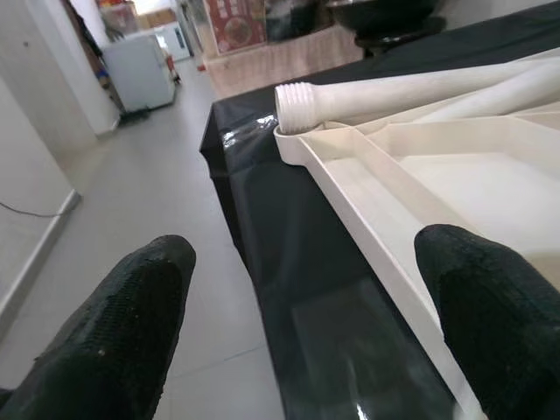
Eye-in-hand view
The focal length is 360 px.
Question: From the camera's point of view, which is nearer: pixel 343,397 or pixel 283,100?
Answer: pixel 343,397

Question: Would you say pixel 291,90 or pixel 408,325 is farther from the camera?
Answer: pixel 291,90

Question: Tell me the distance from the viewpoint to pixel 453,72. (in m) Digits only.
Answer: 0.371

